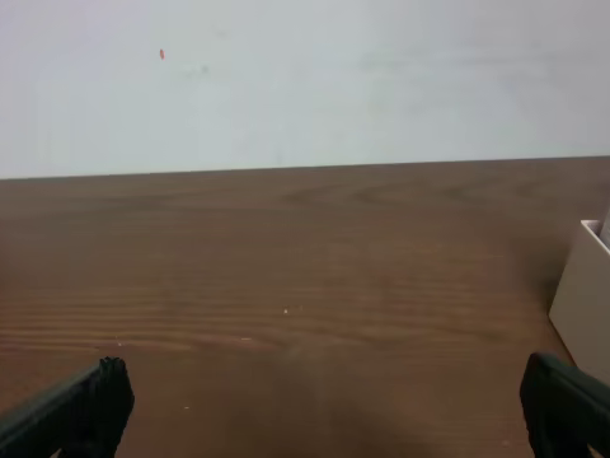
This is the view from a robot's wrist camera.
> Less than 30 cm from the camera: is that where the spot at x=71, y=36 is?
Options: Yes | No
No
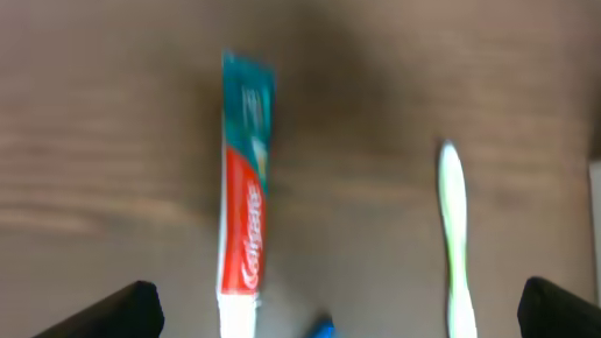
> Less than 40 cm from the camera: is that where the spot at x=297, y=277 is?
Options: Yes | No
Yes
